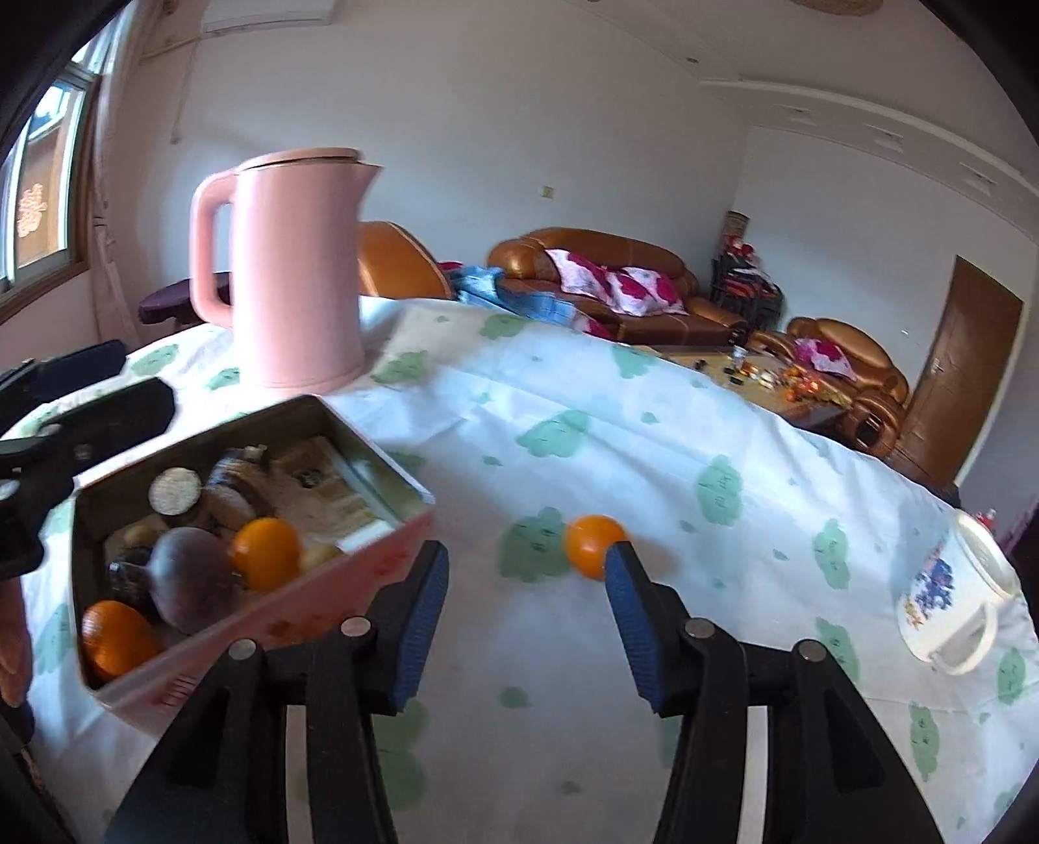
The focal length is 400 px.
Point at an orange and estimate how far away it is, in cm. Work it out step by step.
Location: (589, 537)
Opposite edges: (575, 567), (606, 516)
Apparent span = sqrt((606 - 575)^2 + (567 - 516)^2) = 60 px
Actual span: about 3.3 cm
Depth = focal length * actual span / apparent span = 400 * 3.3 / 60 = 22.0 cm
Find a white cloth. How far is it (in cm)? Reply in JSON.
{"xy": [780, 534], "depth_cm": 27.0}
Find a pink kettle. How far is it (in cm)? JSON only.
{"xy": [293, 315], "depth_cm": 29.0}
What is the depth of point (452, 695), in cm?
14.8
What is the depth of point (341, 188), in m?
0.26
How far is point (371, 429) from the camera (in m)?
0.30
